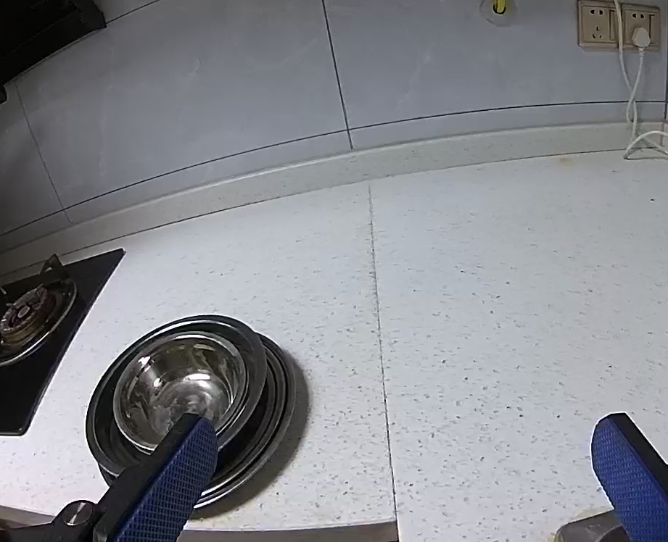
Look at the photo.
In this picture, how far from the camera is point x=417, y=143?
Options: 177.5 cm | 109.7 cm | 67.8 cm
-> 67.8 cm
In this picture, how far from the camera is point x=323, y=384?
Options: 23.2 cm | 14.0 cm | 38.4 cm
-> 38.4 cm
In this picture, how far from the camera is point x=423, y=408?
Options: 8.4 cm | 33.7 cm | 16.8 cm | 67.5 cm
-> 33.7 cm
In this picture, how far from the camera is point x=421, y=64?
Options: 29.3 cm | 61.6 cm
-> 61.6 cm
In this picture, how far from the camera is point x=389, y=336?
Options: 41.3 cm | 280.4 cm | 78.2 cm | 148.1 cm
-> 41.3 cm
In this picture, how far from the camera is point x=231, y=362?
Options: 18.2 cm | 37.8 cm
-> 37.8 cm
